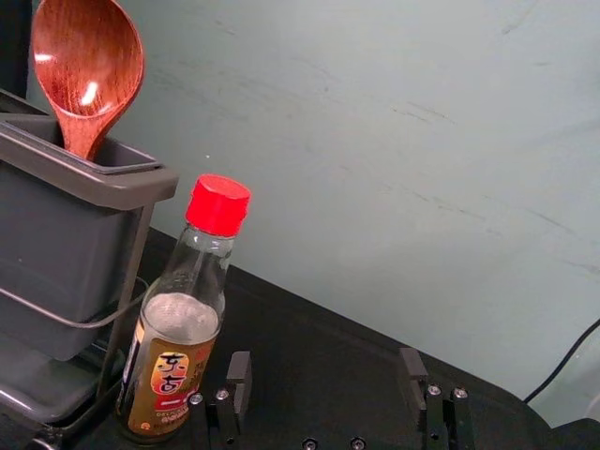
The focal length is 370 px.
**Question:** What's the camera-distance offset of pixel (492, 361) beyond pixel (308, 20)?
**Answer:** 12.7 centimeters.

**Question:** Give me the depth of pixel (521, 235).
**Answer:** 69.7 centimeters.

**Question:** Ranking pixel (67, 123) and pixel (475, 167) by distance from the camera, which comes out farther?
**Answer:** Pixel (475, 167).

**Question:** Is pixel (573, 157) out past 30 centimeters from the camera?
**Answer:** Yes.

